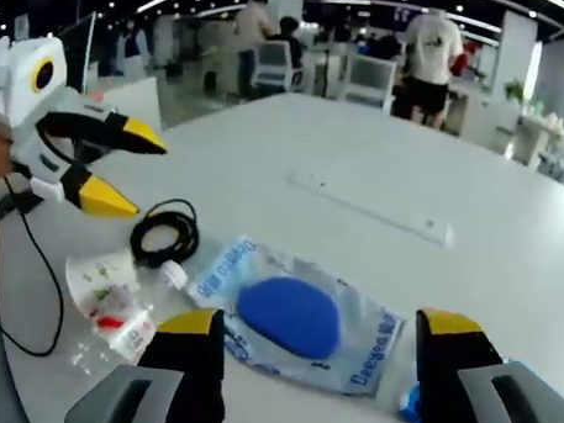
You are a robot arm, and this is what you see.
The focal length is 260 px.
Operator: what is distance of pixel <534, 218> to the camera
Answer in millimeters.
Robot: Around 372 millimeters
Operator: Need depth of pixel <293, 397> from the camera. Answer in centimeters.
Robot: Around 18.8 centimeters
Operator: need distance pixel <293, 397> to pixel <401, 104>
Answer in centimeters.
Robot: Around 264.9 centimeters
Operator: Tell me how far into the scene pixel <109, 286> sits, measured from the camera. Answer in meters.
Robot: Around 0.223 meters
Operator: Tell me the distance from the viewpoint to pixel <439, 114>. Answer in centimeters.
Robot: Around 210.8 centimeters
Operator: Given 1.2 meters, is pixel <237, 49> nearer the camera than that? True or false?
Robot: False
